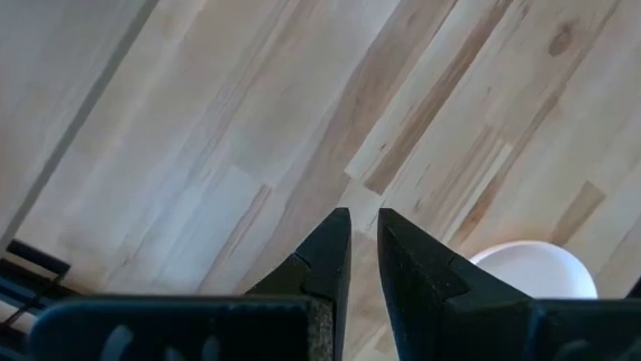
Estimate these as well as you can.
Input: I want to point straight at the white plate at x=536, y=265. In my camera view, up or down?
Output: Down.
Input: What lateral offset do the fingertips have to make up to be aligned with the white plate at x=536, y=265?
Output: Right: 203 millimeters.
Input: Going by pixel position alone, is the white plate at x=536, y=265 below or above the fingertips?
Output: Below.
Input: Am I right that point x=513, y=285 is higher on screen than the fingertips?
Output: No.
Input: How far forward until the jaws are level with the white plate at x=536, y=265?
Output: About 227 millimeters.
